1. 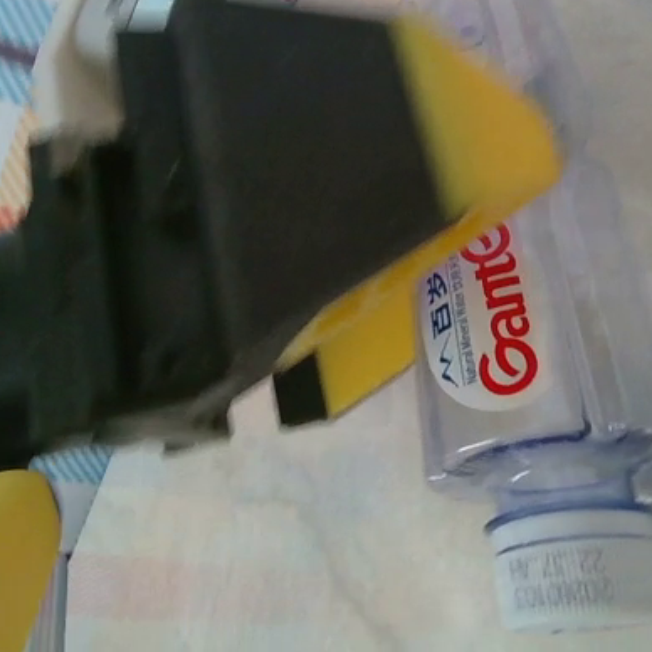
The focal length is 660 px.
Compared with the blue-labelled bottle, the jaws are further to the left in the image.
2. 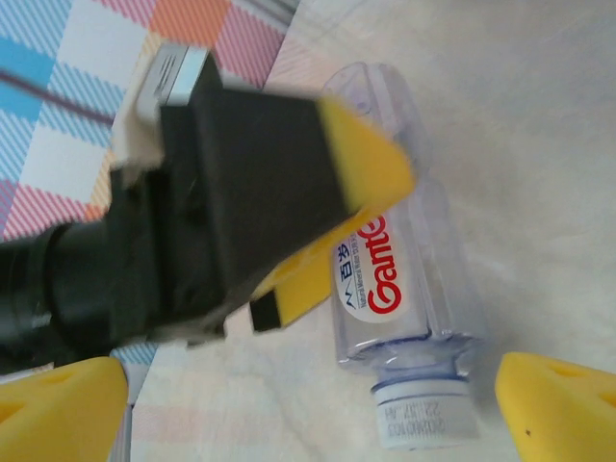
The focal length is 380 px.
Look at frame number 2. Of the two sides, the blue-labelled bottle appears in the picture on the right.
